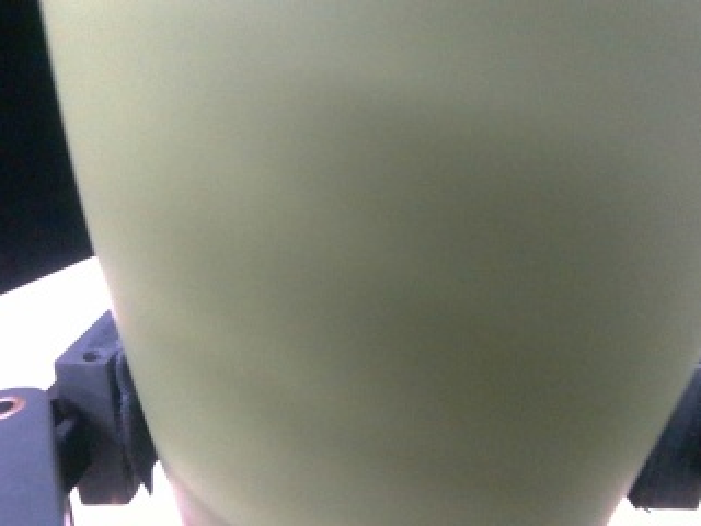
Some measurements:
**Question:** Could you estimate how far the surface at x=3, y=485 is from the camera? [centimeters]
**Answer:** About 5.0 cm

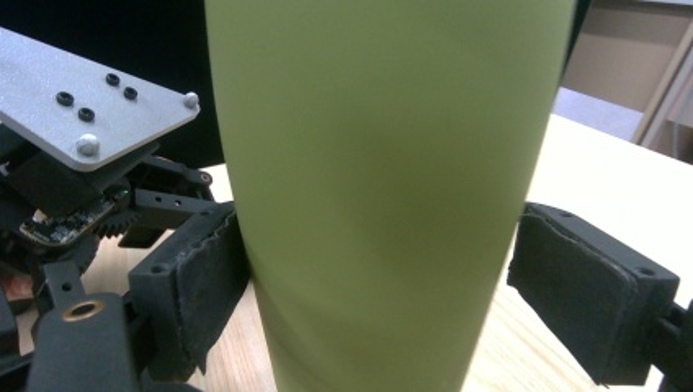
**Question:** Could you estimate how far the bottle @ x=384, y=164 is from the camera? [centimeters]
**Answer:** About 5.5 cm

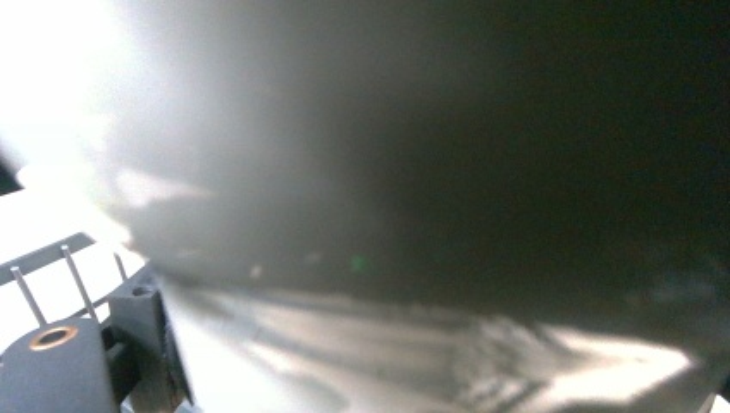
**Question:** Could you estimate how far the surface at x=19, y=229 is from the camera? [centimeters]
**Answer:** About 35.9 cm

